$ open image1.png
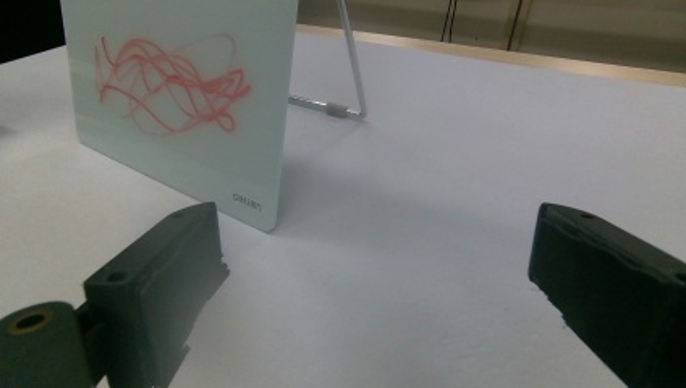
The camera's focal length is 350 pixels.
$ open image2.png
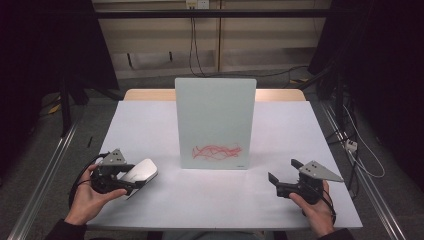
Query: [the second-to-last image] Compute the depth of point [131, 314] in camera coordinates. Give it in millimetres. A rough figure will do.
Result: 57 mm
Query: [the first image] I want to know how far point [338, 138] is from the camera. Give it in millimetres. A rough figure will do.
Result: 282 mm
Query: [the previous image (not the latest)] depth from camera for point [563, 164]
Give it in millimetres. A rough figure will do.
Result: 249 mm
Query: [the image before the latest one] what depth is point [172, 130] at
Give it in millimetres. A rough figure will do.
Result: 223 mm
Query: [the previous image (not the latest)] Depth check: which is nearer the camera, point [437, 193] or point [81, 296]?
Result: Point [81, 296]
